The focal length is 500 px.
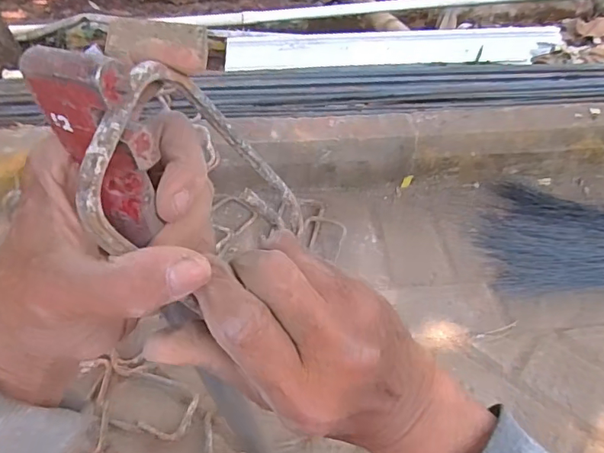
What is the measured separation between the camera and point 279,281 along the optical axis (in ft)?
0.679

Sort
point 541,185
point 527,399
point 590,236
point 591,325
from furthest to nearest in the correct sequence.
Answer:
point 541,185 > point 590,236 > point 591,325 > point 527,399

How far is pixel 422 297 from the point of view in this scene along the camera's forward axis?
78.2cm

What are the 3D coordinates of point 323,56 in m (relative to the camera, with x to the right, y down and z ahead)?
(0.047, -0.368, 1.094)

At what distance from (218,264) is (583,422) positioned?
2.068 ft

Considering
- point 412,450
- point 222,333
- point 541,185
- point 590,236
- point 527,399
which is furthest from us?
point 541,185

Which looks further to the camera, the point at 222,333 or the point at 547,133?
the point at 547,133

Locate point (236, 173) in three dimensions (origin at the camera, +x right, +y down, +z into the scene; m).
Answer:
(-0.113, -0.091, 0.865)

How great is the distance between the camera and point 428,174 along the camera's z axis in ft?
2.954

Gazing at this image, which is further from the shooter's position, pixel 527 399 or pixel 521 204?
pixel 521 204

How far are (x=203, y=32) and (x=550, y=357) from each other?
0.886m

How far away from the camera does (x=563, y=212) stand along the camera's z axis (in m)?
0.861

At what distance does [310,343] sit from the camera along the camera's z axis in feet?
0.676

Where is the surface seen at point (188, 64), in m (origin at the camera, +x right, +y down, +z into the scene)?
(-0.240, -0.343, 1.066)

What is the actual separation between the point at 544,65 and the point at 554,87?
11.0 centimetres

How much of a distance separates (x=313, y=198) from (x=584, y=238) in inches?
17.82

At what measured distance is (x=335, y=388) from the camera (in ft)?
0.671

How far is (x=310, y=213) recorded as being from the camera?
88.2cm

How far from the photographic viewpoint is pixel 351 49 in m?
1.093

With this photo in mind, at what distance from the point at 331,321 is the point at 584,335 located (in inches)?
26.25

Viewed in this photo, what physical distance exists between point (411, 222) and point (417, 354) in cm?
63.6

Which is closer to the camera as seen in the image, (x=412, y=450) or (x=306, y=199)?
(x=412, y=450)

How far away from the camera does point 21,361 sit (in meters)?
0.229
